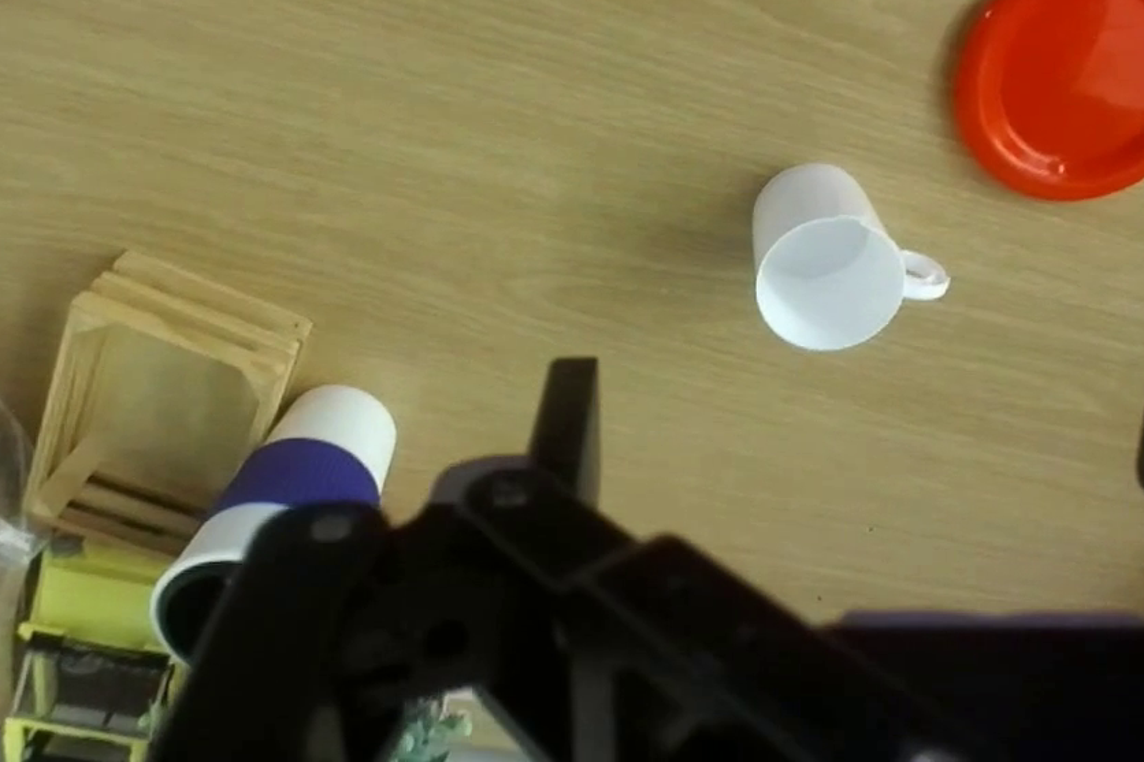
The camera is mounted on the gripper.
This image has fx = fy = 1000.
Of the white mug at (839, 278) and the orange plate at (1095, 45), the more compact one in real life is the white mug.
direction to move the white mug to reach the orange plate at (1095, 45), left or right: right
Centring the handle horizontally in the photo means moving it to the left.
Looking at the image, the handle is positioned relative to the orange plate at (1095, 45) in this vertical direction: down.
Sliding the white mug over to the orange plate at (1095, 45) would move it in the image in this vertical direction: up.
